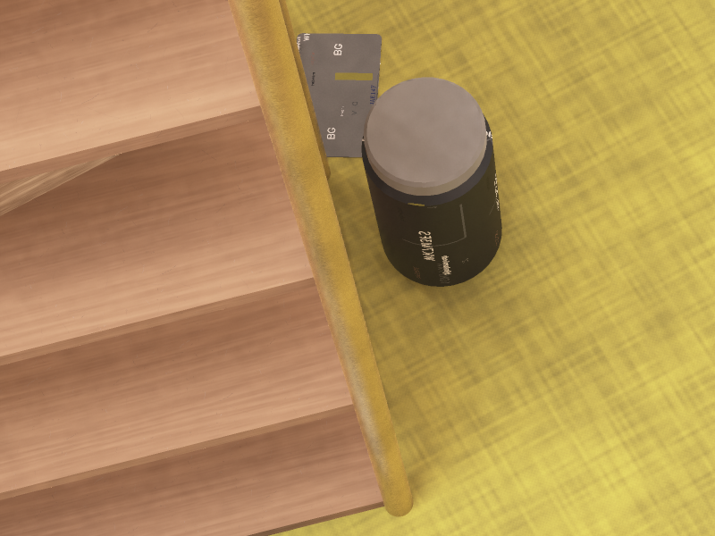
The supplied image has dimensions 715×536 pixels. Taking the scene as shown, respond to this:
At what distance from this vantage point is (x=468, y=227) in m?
1.31

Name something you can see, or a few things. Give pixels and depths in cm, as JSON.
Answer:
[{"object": "card", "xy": [341, 86], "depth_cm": 144.6}]

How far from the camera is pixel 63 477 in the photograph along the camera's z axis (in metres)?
1.18

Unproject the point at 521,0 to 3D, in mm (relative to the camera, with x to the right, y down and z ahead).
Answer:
(103, -169, 1457)

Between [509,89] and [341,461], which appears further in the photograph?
[509,89]

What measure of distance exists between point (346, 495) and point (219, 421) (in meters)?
0.17

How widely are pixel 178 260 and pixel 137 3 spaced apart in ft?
0.56

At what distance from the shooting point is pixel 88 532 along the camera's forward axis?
1339 millimetres

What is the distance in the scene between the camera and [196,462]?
1.35 m

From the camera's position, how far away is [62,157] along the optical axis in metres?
0.87

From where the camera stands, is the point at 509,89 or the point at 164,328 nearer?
the point at 164,328

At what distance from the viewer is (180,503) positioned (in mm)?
1340

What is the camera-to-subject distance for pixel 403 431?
1.35 m

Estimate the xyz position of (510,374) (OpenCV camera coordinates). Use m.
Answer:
(0.090, 0.063, 1.361)

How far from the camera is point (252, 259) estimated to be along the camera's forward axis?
1027mm

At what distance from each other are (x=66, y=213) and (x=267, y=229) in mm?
93

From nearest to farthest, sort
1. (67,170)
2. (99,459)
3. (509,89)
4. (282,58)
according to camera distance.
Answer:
(282,58), (67,170), (99,459), (509,89)

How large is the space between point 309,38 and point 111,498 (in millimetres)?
322
